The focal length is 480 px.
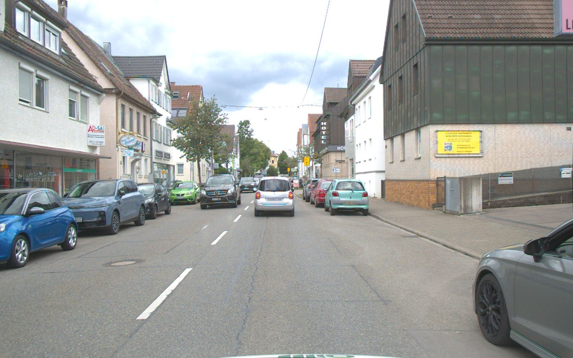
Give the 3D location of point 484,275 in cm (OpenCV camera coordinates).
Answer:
(195, 95, 485)

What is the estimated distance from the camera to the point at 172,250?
11.0 metres

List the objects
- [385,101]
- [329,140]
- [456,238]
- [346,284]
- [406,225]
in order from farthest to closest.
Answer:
[329,140], [385,101], [406,225], [456,238], [346,284]

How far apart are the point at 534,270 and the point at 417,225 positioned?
11.8 m

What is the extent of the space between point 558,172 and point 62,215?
1781cm

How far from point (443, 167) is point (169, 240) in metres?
12.4

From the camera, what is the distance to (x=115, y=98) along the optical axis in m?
28.3

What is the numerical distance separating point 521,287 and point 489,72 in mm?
18307

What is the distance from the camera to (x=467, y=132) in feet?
67.3

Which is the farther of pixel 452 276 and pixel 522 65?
pixel 522 65

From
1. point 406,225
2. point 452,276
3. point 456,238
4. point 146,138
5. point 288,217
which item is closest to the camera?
point 452,276

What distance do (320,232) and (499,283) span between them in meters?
9.81

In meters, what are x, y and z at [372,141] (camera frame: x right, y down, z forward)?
(5.51, -2.24, 32.79)

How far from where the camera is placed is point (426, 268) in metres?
8.53

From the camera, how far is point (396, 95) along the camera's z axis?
25695 millimetres

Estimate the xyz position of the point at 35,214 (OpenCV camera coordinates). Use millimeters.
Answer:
(-5064, 725, 9522)

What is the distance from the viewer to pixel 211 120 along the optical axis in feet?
125

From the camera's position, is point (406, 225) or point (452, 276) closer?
point (452, 276)

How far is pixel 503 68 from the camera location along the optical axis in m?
20.5

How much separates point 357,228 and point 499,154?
866 cm

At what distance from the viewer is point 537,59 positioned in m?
20.5

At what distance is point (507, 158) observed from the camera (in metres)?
20.5

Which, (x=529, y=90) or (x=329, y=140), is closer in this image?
(x=529, y=90)
